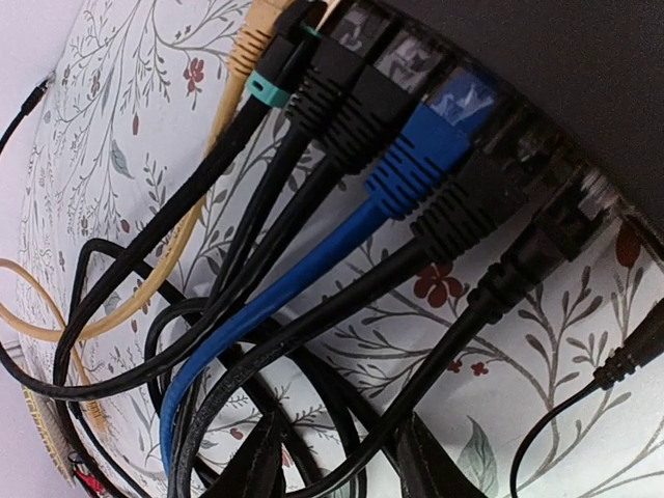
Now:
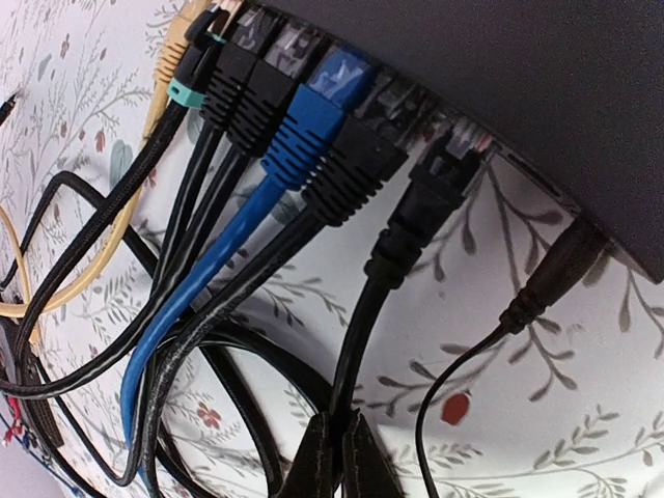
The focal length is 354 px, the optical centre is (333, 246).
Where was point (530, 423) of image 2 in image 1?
out of view
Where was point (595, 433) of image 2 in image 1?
out of view
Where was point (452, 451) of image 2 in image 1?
out of view
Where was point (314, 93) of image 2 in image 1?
moved
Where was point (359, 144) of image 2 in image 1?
moved
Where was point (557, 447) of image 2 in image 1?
out of view
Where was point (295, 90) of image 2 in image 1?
moved
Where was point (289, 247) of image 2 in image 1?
moved
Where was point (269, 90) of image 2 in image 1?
moved
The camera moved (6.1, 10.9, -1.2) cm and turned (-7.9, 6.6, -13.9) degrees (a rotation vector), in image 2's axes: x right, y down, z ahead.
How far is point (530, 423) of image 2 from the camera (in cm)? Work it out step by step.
In image 1: out of view, so can't triangulate
Depth by eye ≈ 7.7 cm
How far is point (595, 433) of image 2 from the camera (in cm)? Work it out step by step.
In image 1: out of view, so can't triangulate
Depth by eye ≈ 6.8 cm
